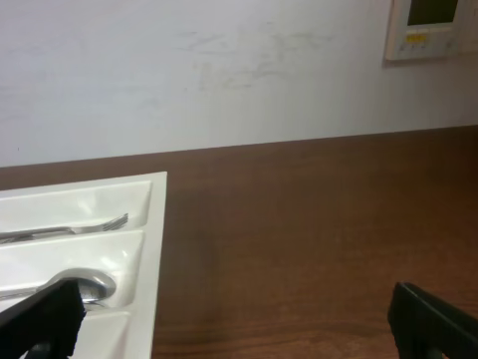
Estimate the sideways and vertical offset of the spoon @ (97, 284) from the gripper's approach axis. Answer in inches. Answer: 5 in to the left and 6 in down
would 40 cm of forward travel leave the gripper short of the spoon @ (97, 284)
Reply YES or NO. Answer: NO
